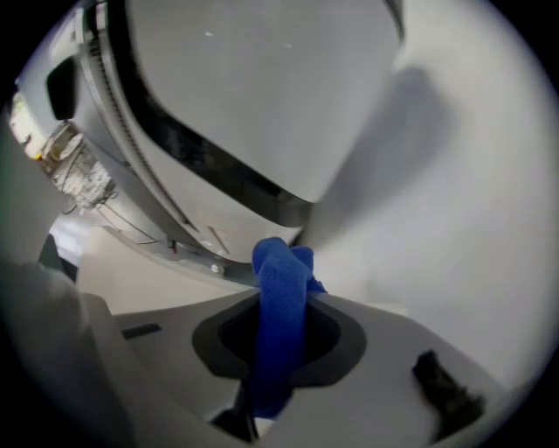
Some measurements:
### Point (217, 153) — depth? Give it in inches. Tell me briefly.
It's 5.4 inches away.

### Distance of point (297, 129) from the lens? Give it in inches. Tell me briefly.
Maybe 5.0 inches.

### How far is it from point (189, 160) over to point (284, 313)? Give it in inches. Tell me briefly.
The distance is about 7.5 inches.

### ok so point (384, 222) and point (189, 160), which one is further away from the camera in this shot
Tell me briefly.
Point (384, 222) is the farther one.

### Estimate the distance that separates point (297, 129) and point (384, 222). Give it in inches. Tell me briefly.
About 9.5 inches, straight-line.

### Tell me the distance from the camera to point (284, 313). Give it in inches. Tell me briefly.
Close to 2.9 inches.

### Are the camera and point (370, 139) more than 28 inches apart? True or false?
False

